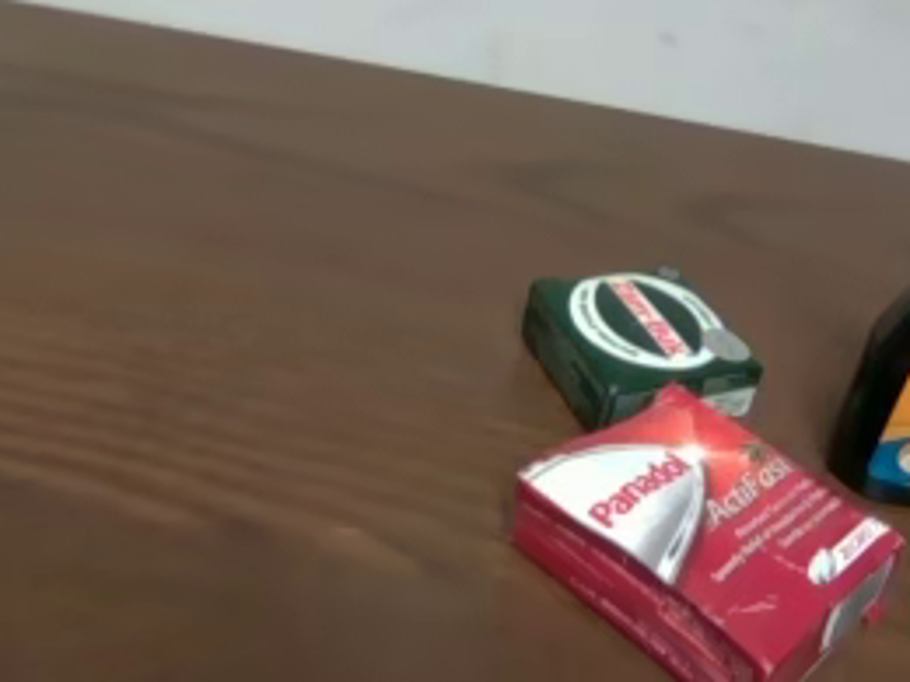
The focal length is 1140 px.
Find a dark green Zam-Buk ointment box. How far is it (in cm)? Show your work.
Position in the image: (631, 337)
Edges: (535, 357), (737, 338)
Apparent size = √((737 − 535)² + (357 − 338)²) = 203 px
True size ≈ 7.1 cm
Distance = focal length × true size / apparent size = 1140 × 7.1 / 203 = 39.9 cm
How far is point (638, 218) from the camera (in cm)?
51.7
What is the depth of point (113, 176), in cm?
48.3
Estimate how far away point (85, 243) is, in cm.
43.9
